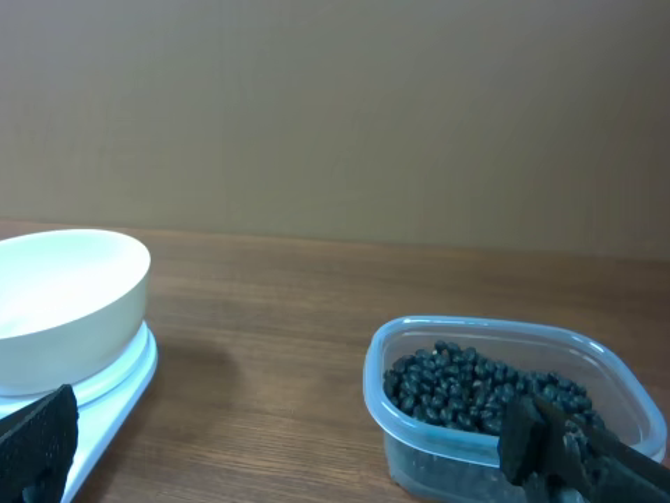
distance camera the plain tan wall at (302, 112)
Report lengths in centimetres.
57.5cm.
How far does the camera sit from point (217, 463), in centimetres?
29.8cm.
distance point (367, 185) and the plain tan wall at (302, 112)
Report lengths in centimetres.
12.7cm.
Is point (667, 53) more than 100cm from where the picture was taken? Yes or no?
No.
